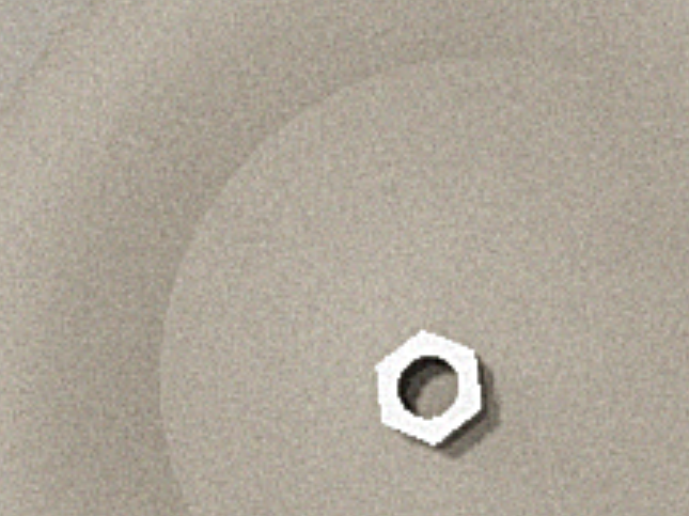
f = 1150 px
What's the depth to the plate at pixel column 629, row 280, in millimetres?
Approximately 225 millimetres.
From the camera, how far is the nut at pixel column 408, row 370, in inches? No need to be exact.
About 9 inches.
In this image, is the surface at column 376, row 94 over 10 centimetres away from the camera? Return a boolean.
True
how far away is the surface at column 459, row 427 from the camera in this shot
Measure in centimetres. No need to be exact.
That's 22 centimetres.
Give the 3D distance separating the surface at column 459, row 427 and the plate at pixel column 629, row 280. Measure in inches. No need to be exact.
Roughly 2 inches in a straight line.
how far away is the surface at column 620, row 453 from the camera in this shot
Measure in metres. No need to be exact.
Close to 0.22 metres.
